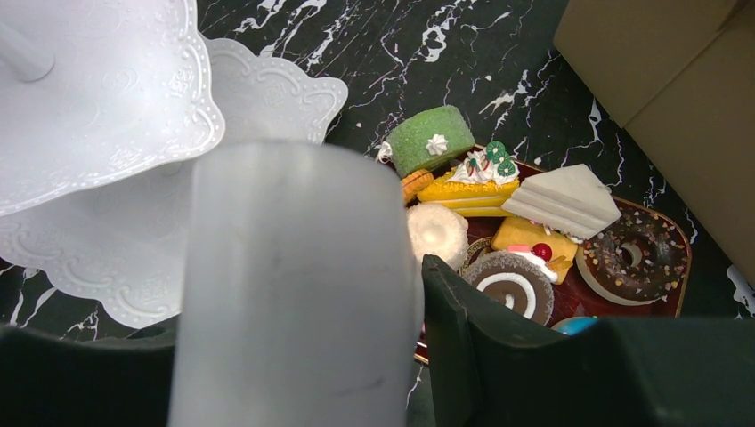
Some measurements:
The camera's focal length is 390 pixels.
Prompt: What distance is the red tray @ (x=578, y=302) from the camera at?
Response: 27.9 centimeters

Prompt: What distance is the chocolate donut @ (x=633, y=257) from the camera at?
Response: 26.8 centimeters

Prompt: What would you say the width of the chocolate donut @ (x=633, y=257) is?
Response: 7.3 centimeters

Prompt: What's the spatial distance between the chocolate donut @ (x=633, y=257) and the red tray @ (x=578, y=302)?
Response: 4.8 centimeters

